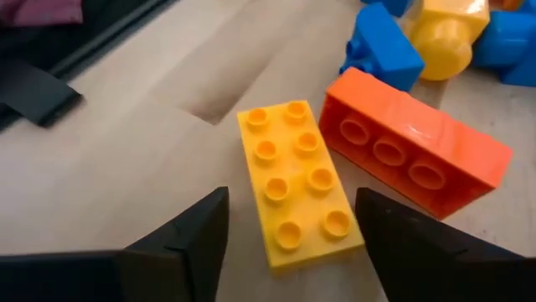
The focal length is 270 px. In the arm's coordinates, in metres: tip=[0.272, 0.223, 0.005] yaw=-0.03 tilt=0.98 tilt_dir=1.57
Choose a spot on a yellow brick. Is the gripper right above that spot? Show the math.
Yellow brick: pixel (299, 184)
Going straight down, the gripper lands at: (295, 198)
Error right in the image: about 0.001 m
Error up in the image: about 0.001 m
Image right, in the arm's axes = (cos(yaw), sin(yaw)) = (cos(-0.03), sin(-0.03)) = (1.000, -0.030)
Image up, in the arm's axes = (-sin(yaw), cos(yaw)) = (0.030, 1.000)
Move = error right * image right + error up * image up = 0.001 * (1.000, -0.030) + 0.001 * (0.030, 1.000) = (0.001, 0.001) m
Goal = tip + move = (0.272, 0.223) + (0.001, 0.001) = (0.273, 0.224) m
Distance to move = sqrt(0.001^2 + 0.001^2) = 0.001 m
Lined up (within 0.02 m)? 0.001 < 0.02, so yes
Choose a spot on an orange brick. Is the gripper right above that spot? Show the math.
Orange brick: pixel (414, 151)
Going straight down, the gripper lands at: (295, 198)
Error right in the image: about 0.043 m
Error up in the image: about 0.009 m
Image right, in the arm's axes = (cos(yaw), sin(yaw)) = (cos(-0.03), sin(-0.03)) = (1.000, -0.030)
Image up, in the arm's axes = (-sin(yaw), cos(yaw)) = (0.030, 1.000)
Move = error right * image right + error up * image up = 0.043 * (1.000, -0.030) + 0.009 * (0.030, 1.000) = (0.043, 0.008) m
Goal = tip + move = (0.272, 0.223) + (0.043, 0.008) = (0.315, 0.231) m
Distance to move = sqrt(0.043^2 + 0.008^2) = 0.044 m
Lined up (within 0.02 m)? 0.044 >= 0.02, so no
